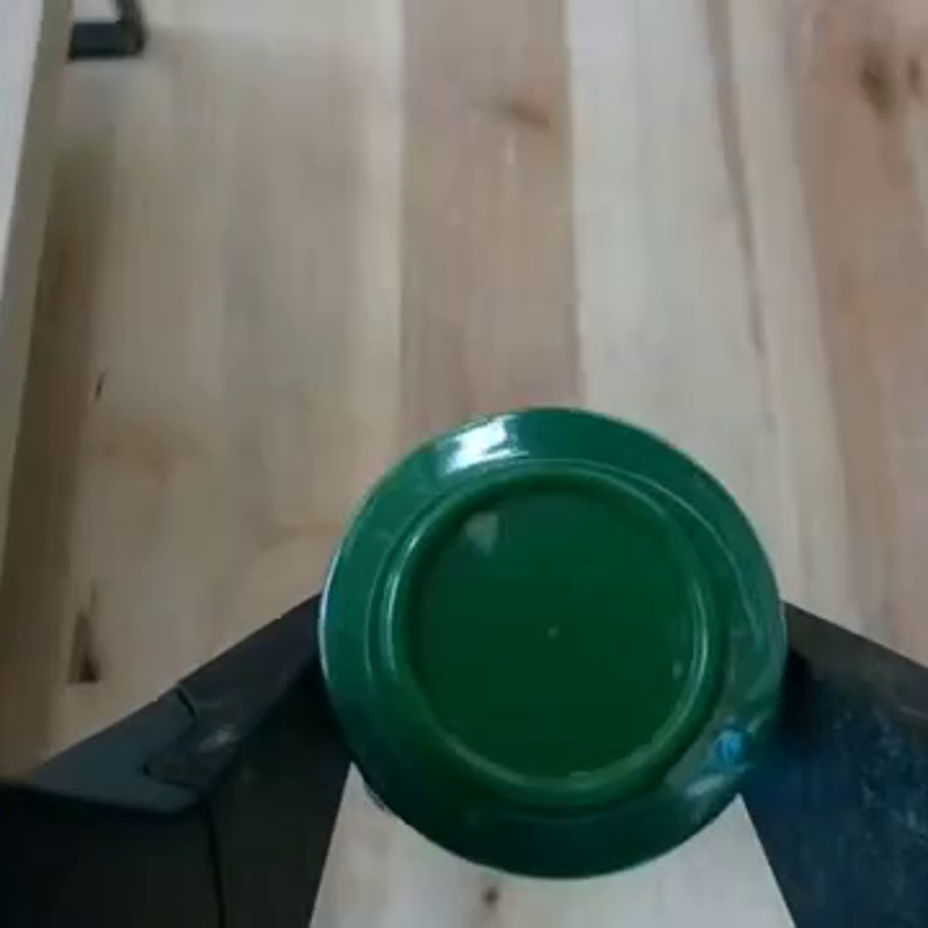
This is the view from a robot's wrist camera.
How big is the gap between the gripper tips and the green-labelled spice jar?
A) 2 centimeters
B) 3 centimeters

B

